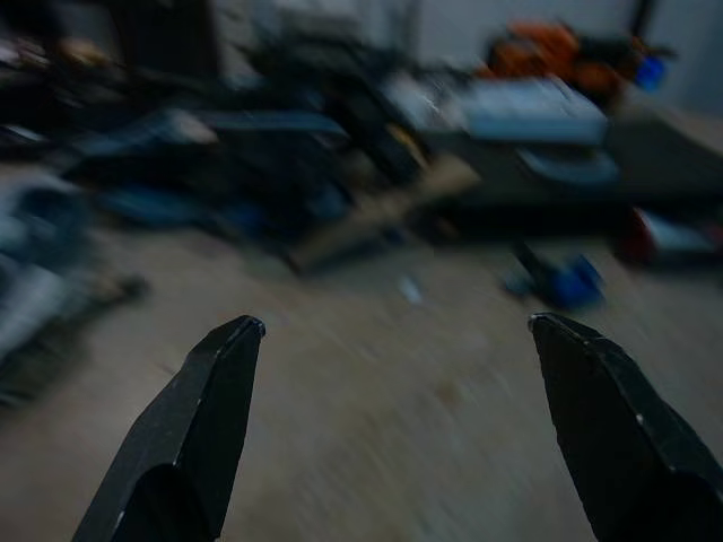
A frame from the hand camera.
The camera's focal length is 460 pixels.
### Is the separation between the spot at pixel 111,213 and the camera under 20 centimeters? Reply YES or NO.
NO

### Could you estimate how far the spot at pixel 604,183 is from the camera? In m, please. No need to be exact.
The spot at pixel 604,183 sits about 0.32 meters away.

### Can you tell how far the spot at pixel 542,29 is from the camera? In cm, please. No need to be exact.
It's about 58 centimeters away.

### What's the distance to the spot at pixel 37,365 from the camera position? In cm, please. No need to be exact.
Estimated at 23 centimeters.

